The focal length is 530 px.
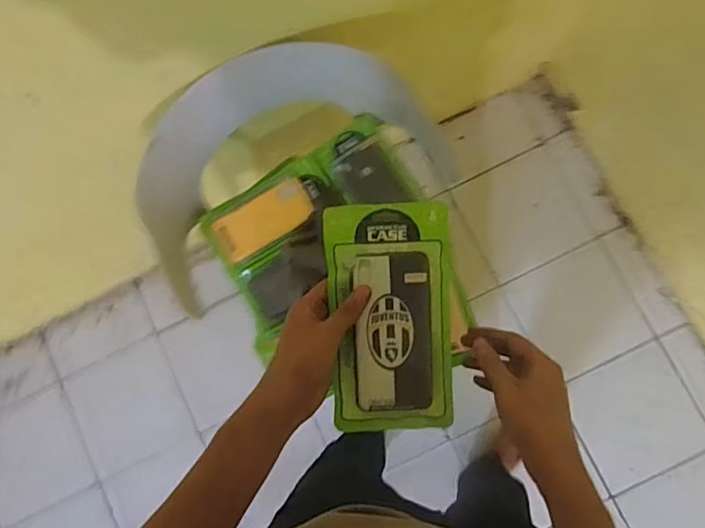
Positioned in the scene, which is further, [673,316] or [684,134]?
[673,316]

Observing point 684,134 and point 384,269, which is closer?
point 384,269

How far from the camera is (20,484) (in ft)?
4.584

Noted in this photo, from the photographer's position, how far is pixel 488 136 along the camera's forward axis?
148.6 cm

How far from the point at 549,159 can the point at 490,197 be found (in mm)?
180

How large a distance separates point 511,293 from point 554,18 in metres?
0.669

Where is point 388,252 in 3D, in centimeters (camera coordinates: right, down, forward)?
(3.3, -1.0, 48.4)

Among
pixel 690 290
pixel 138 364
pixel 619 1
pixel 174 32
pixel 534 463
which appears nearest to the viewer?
pixel 534 463

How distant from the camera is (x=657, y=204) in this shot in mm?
1252

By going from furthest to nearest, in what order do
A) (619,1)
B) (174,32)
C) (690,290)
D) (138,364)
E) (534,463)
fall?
1. (138,364)
2. (690,290)
3. (619,1)
4. (174,32)
5. (534,463)

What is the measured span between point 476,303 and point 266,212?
75.9 cm

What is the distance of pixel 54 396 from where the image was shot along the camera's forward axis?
1.414 m

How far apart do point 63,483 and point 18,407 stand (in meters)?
0.232

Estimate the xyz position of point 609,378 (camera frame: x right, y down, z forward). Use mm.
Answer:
(660, 295, 1366)

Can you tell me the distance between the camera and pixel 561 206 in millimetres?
1399

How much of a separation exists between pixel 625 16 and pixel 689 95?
194 millimetres

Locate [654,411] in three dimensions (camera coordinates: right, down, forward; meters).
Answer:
(0.766, 0.375, 1.348)

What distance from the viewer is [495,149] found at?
151.4 cm

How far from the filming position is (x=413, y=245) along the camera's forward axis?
18.95 inches

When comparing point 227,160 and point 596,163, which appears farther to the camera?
point 596,163

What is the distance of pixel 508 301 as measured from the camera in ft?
4.657

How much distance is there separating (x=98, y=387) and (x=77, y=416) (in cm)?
8.6

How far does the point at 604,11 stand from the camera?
3.402 ft
